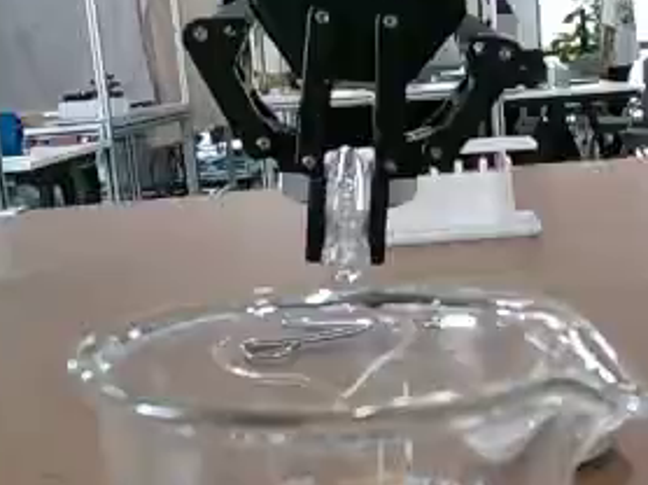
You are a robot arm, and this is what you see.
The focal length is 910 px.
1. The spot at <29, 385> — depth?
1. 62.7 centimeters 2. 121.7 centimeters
1. 62.7 centimeters
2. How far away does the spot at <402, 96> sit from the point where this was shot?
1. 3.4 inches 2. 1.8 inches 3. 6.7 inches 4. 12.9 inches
4. 12.9 inches
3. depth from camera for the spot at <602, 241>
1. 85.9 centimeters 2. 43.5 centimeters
1. 85.9 centimeters
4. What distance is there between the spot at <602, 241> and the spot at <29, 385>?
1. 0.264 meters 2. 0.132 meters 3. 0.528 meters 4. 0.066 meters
3. 0.528 meters
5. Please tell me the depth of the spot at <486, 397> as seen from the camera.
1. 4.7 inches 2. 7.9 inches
1. 4.7 inches
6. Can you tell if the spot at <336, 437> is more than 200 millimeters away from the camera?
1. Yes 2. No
2. No
